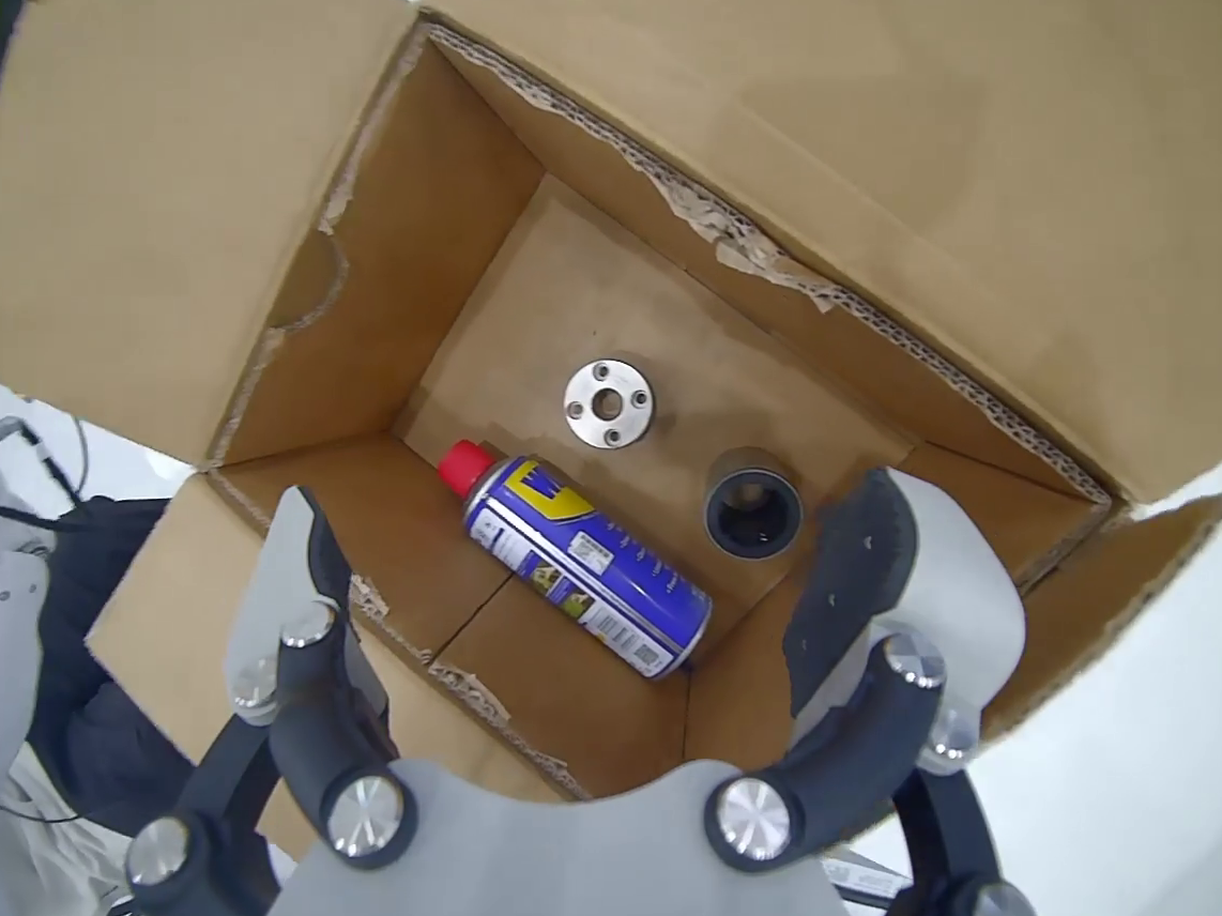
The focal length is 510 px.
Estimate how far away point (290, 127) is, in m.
0.209
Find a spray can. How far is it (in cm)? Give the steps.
Location: (522, 514)
Opposite edges: (449, 453), (693, 650)
Size in the image = √((693 - 449)² + (650 - 453)²) = 314 px
True size ≈ 21.7 cm
Distance from the camera = focal length × true size / size in the image = 510 × 21.7 / 314 = 35.2 cm
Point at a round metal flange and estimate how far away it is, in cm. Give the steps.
Location: (608, 400)
Opposite edges: (608, 359), (608, 448)
Size in the image = 448 - 359 = 89 px
True size ≈ 6.0 cm
Distance from the camera = focal length × true size / size in the image = 510 × 6.0 / 89 = 34.4 cm
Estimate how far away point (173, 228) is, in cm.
22.6
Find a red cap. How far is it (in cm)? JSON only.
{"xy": [466, 462], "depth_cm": 37.3}
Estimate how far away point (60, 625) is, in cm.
63.6
